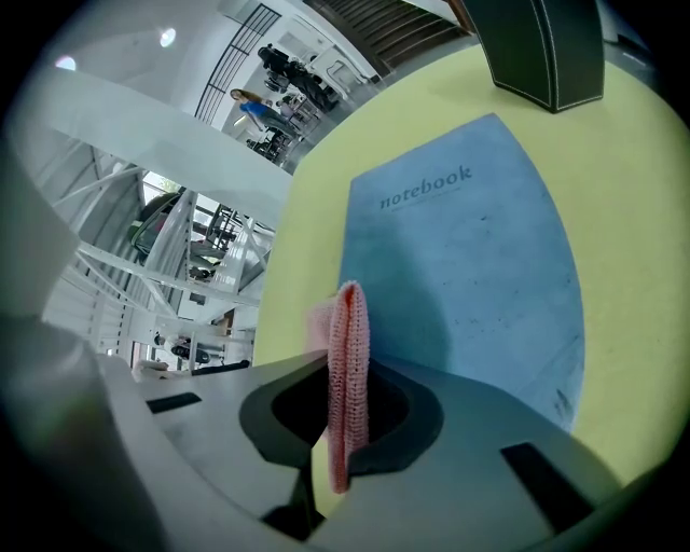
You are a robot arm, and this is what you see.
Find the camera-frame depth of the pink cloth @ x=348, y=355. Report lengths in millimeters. 81 mm
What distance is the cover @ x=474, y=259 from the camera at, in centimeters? 7.2 cm
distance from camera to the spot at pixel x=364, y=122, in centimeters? 21.4 cm
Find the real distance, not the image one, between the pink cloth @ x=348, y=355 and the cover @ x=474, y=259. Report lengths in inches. 3.3 in
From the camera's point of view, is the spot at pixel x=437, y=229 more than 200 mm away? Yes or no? no
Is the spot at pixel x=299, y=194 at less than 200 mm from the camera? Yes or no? no
